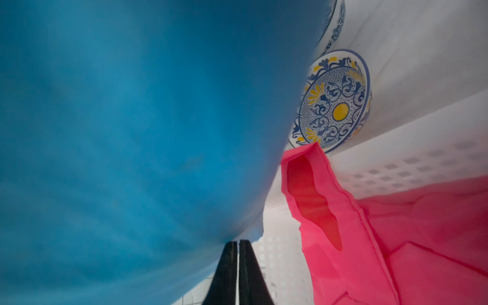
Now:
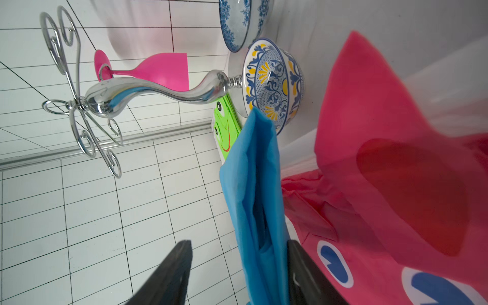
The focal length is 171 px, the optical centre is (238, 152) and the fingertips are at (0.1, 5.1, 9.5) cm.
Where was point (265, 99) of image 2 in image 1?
[308, 121]
